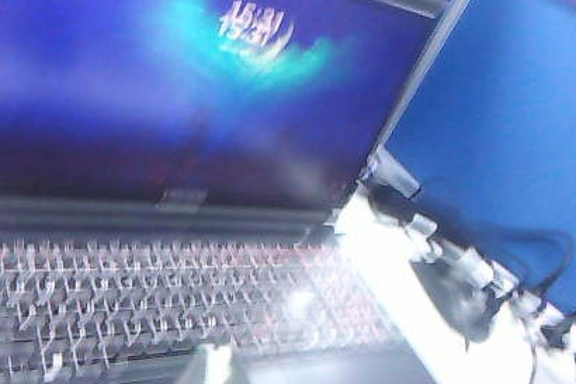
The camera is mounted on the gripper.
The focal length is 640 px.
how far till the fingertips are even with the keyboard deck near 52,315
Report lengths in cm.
21.4 centimeters in the pointing direction.
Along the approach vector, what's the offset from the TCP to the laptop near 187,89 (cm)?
About 35.1 centimeters.
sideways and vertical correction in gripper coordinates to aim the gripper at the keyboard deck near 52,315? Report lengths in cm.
The gripper should go 13.2 centimeters left and 22.8 centimeters down.
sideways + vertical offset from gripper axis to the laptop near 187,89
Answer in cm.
In the end effector's frame, pointing the fingers straight at the laptop near 187,89 calls for a shift of 6.2 centimeters left and 14.3 centimeters down.
